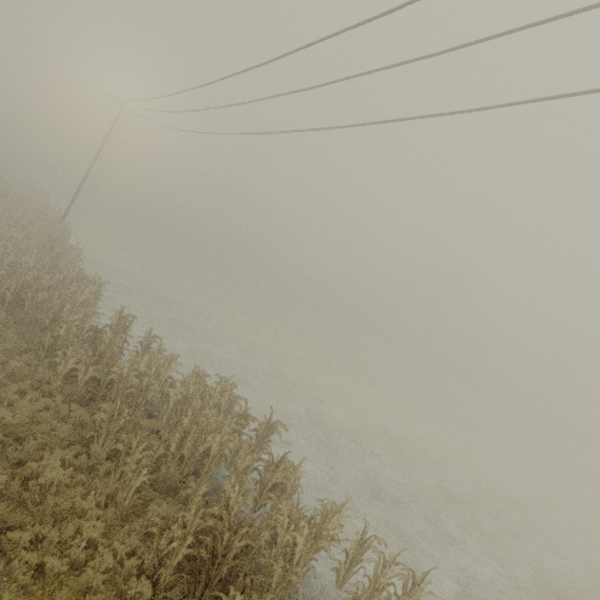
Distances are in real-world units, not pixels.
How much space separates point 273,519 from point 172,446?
3104 millimetres

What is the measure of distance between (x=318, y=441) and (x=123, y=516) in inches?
389

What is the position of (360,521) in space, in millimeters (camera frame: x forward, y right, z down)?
(13076, 2084, 7428)

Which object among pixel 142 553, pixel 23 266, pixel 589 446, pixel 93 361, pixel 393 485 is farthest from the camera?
pixel 589 446

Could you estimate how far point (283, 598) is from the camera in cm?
876

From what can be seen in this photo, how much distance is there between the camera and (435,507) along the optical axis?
1628cm

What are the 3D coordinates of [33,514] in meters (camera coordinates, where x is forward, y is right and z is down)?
(7.84, -5.04, 4.08)

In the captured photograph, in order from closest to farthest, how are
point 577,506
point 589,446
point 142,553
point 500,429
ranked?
point 142,553
point 577,506
point 500,429
point 589,446

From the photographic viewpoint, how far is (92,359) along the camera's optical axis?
40.1 ft

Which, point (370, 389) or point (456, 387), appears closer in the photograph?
point (370, 389)

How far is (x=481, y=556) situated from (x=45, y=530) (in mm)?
14146

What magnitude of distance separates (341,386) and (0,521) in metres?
22.8

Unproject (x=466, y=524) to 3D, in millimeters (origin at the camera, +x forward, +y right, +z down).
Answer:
(15972, 6970, 9338)

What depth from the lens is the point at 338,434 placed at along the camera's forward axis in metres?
19.4

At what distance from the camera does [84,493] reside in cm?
907

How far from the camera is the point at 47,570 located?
7.11 metres

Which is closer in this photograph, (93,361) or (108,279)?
(93,361)

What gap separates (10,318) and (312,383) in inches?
656

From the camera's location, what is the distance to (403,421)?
1056 inches

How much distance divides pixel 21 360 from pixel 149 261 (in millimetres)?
32195

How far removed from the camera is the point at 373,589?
9187 mm

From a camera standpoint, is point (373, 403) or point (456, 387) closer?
point (373, 403)
